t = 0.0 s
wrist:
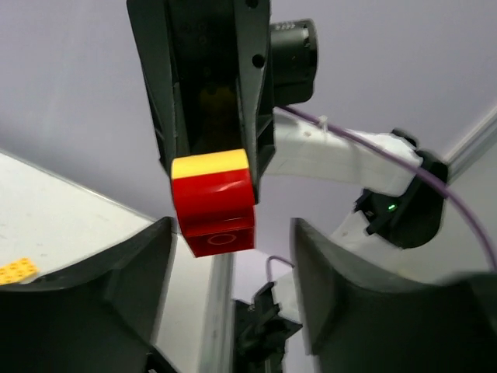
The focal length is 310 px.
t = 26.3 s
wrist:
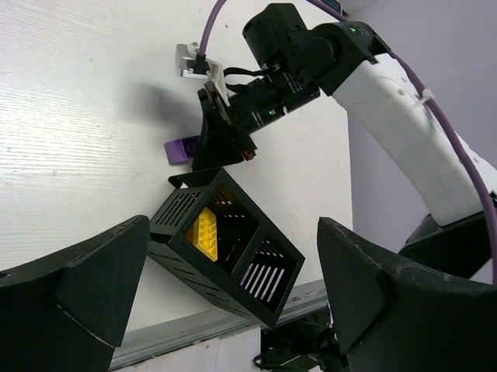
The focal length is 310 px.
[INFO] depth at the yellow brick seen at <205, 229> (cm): 38.4
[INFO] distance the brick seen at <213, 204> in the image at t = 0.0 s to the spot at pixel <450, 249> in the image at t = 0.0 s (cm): 70.1
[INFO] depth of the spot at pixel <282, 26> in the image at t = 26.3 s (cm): 35.4
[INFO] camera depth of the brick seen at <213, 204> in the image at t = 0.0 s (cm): 12.4
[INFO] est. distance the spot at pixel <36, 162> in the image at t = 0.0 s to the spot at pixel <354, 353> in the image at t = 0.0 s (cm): 80.2
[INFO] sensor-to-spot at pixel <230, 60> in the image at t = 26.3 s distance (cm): 53.5
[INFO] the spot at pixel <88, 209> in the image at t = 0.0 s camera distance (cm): 62.6
